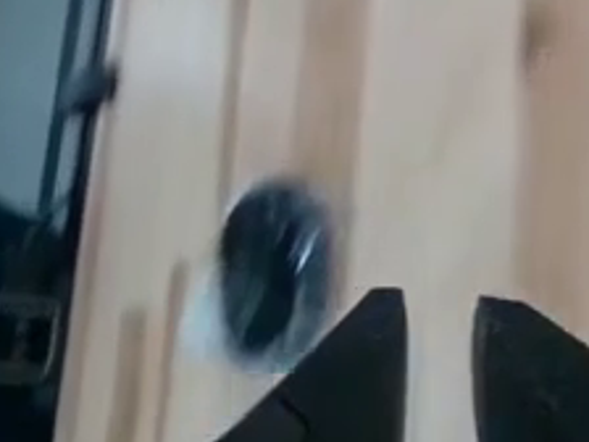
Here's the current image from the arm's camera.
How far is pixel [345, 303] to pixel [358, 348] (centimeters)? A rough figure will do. 32 centimeters.
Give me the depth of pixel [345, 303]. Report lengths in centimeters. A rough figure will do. 40 centimeters.
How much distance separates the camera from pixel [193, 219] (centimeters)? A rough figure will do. 49 centimeters.
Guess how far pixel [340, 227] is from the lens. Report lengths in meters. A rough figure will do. 0.41 meters.
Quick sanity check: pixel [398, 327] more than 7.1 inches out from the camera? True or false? False.
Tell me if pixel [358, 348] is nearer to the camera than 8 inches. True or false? True.
